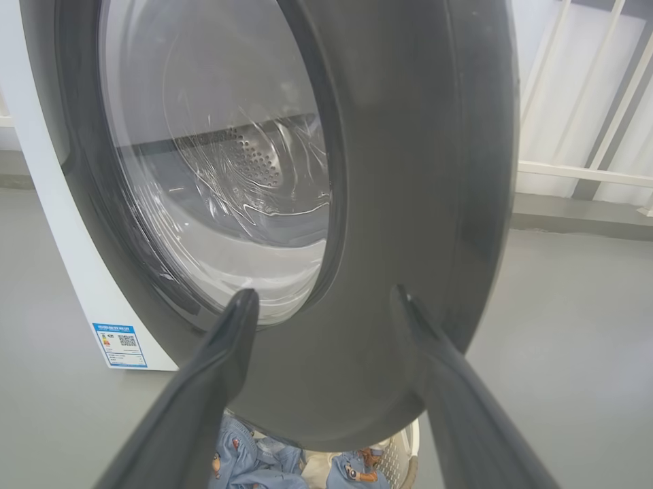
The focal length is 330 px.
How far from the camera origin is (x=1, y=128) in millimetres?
1113

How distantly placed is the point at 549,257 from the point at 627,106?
59.7cm

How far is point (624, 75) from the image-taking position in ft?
3.416

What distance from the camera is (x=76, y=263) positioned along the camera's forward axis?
458 millimetres

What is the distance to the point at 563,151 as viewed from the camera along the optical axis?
1.186 m

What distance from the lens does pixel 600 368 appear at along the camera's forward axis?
684 mm

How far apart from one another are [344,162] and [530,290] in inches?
37.30

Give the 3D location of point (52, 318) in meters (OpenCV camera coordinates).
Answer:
(-0.556, 0.150, 0.684)

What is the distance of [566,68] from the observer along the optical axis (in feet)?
3.416

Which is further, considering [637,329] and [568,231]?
[568,231]

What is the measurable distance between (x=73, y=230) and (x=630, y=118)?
62.63 inches

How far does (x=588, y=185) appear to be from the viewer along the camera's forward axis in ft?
4.311

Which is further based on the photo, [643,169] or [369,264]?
[643,169]

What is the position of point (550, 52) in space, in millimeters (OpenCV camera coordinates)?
(711, -610, 1014)

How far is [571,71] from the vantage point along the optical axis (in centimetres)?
104.5

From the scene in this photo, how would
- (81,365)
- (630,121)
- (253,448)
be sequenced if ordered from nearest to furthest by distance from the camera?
1. (253,448)
2. (81,365)
3. (630,121)

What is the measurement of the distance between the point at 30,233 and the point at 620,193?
2060mm

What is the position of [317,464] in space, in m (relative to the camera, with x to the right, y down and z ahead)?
(-0.011, 0.291, 0.448)

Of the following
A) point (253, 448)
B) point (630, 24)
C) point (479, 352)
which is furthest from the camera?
point (630, 24)

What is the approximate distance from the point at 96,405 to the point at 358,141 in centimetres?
62.7

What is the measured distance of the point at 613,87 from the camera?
1066 millimetres

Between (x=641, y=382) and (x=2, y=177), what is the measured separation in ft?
6.022

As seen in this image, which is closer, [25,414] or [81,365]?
[25,414]
